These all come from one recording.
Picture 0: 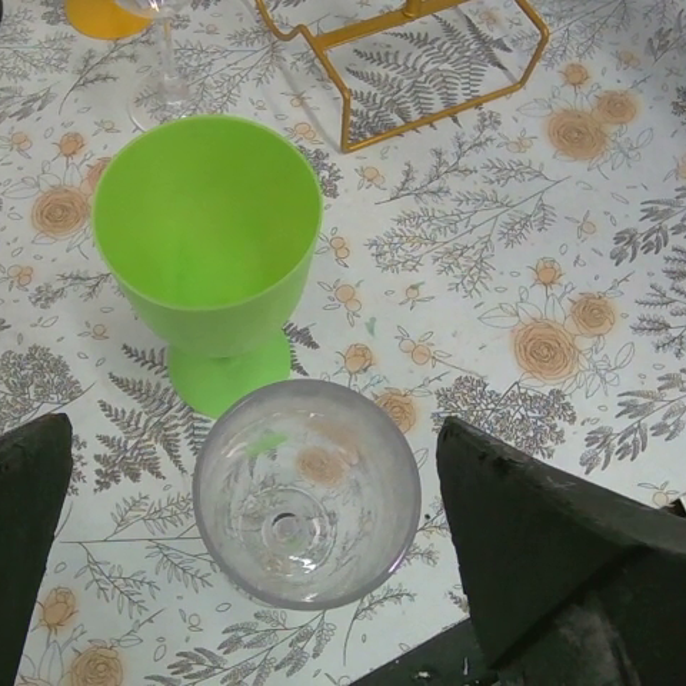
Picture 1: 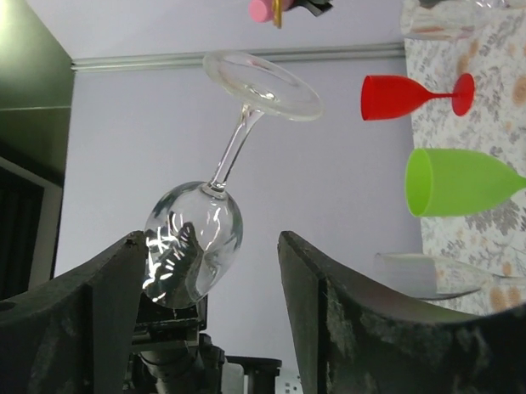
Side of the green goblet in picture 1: right.
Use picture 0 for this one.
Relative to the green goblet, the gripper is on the right.
